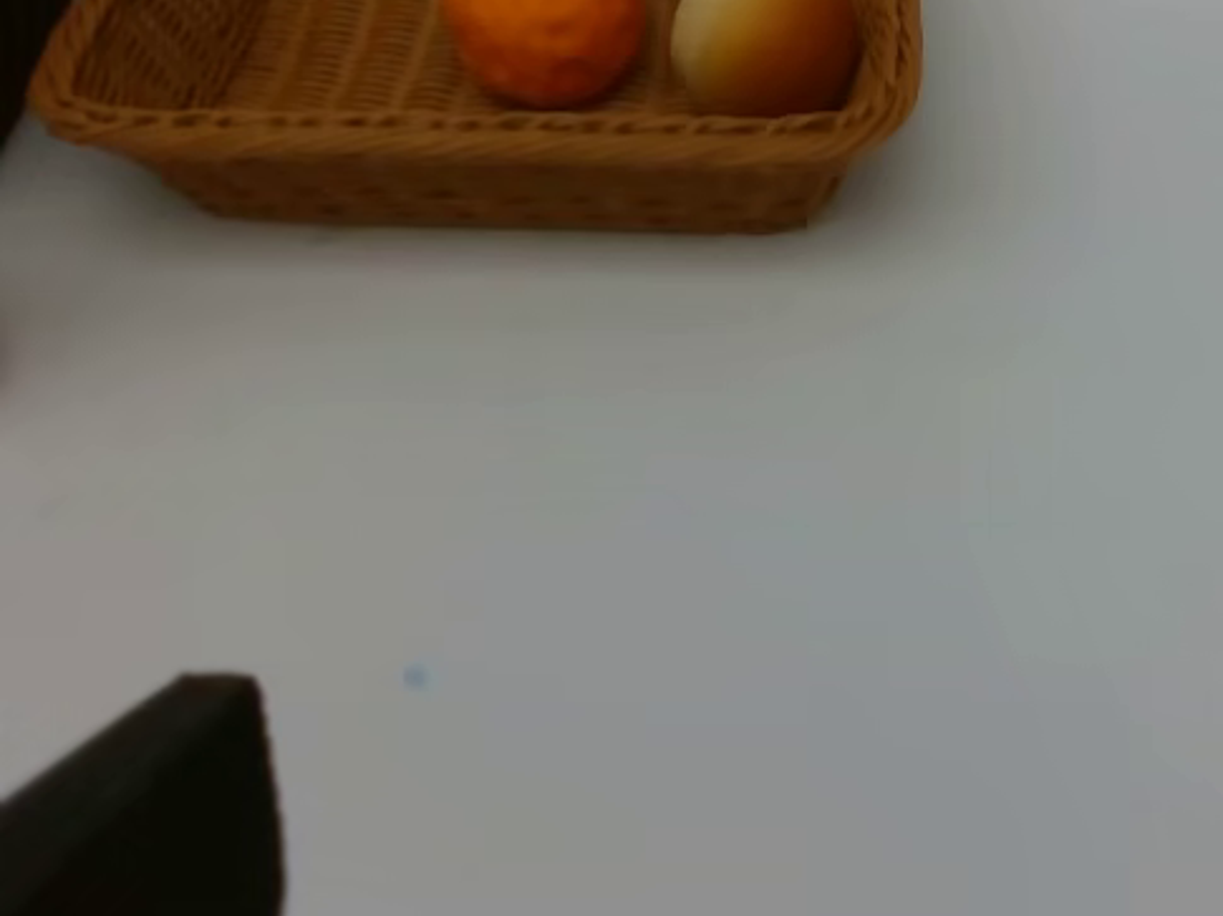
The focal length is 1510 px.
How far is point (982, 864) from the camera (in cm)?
39.1
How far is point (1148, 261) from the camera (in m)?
0.547
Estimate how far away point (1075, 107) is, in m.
0.611
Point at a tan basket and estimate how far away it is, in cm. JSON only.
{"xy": [255, 46], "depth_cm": 62.6}
